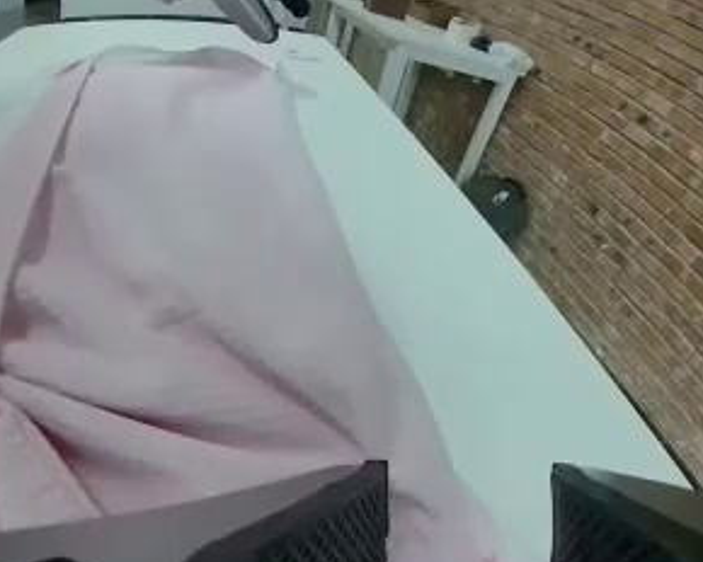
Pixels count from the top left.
[request] From the viewpoint of this shot, is the pink cloth at pixel 166,270 under 4 inches away? Reply YES or NO.
[reply] NO
[request] Less than 2.8 inches between the lens and the spot at pixel 471,514? Reply YES or NO.
[reply] NO
[request] Is the distance from the camera to the spot at pixel 415,253 smaller than the distance from the camera to the spot at pixel 384,148? Reply YES or NO.
[reply] YES
[request] How far is the spot at pixel 427,311 from where the picture was taken? A rough figure will do.
[reply] Approx. 8 inches
[request] What's the 3D distance the spot at pixel 384,148 to the pink cloth at pixel 166,270? A rough figure will do.
[reply] Approx. 10 inches
[request] Can you measure the spot at pixel 199,289 to the spot at pixel 498,461? A rough figure will do.
[reply] Approx. 7 inches
[request] The spot at pixel 498,461 — depth? A rough figure will do.
[reply] Approx. 6 inches
[request] How far is the spot at pixel 646,158 from me, looking through this camera? A rough figure will do.
[reply] Approx. 34 inches
